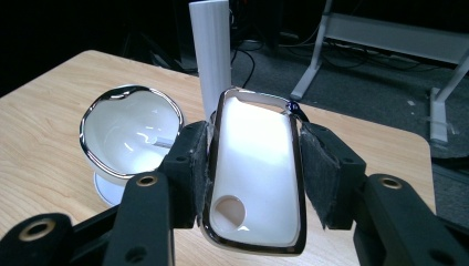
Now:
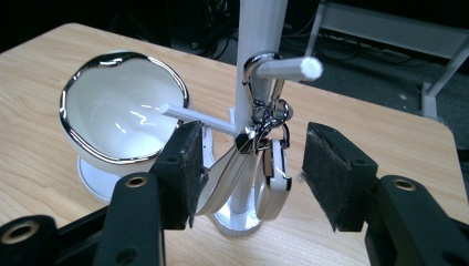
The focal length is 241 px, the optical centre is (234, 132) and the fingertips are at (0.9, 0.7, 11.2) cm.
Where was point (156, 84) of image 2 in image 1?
[158, 109]
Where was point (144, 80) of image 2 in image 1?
[147, 106]
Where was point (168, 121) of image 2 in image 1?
[168, 140]
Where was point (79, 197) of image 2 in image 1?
[95, 206]
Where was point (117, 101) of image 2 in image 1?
[126, 125]
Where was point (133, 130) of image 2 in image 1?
[139, 148]
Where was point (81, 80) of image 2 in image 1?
[96, 110]
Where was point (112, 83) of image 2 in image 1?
[121, 111]
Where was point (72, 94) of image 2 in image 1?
[89, 122]
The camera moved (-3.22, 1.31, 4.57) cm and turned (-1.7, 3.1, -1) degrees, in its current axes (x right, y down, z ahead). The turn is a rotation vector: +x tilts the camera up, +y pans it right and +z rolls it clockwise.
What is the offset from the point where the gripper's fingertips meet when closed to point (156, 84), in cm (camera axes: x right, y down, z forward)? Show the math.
Match in image 1: (158, 109)
Lens distortion: small
With the camera's turn undone = (158, 109) rotated by (1.7, -3.1, 1) degrees = (144, 100)
Parallax in y = 100 - 84 = 16 px
Pixels from centre = 100 - 132 = -32 px
Depth = (focal length × move down - pixels from centre × move ahead) / parallax = (241 × 1.31 - (-32) × 4.57) / 16 = (315.71 - (-146.24)) / 16 = 461.95 / 16 = 28.9 cm
Right of the camera = (x - centre x) × depth / focal length = (156 - 234) × 28.9 / 241 = -9.4 cm
Down from the camera = (y - centre y) × depth / focal length = (84 - 132) × 28.9 / 241 = -5.8 cm
Offset = (right, down, depth) - fingertips = (-9.4, -5.8, 28.9) - (0.9, 0.7, 11.2) = (-10.3, -6.5, 17.7) cm
Between the fingers? no
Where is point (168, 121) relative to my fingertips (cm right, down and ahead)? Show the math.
Match in image 1: (168, 140)
Lens distortion: small
With the camera's turn undone = (168, 140) rotated by (1.7, -3.1, 1) degrees = (154, 132)
Parallax in x = 154 - 168 = -14 px
Pixels from centre = 154 - 234 = -80 px
Depth = (focal length × move right - pixels from centre × move ahead) / parallax = (241 × (-3.22) - (-80) × 4.57) / (-14) = (-776.02 - (-365.6)) / (-14) = -410.42 / (-14) = 29.3 cm
Right of the camera = (x - centre x) × depth / focal length = (168 - 234) × 29.3 / 241 = -8.0 cm
Down from the camera = (y - centre y) × depth / focal length = (121 - 132) × 29.3 / 241 = -1.3 cm
Offset = (right, down, depth) - fingertips = (-8.0, -1.3, 29.3) - (0.9, 0.7, 11.2) = (-8.9, -2.0, 18.1) cm
Between the fingers? no
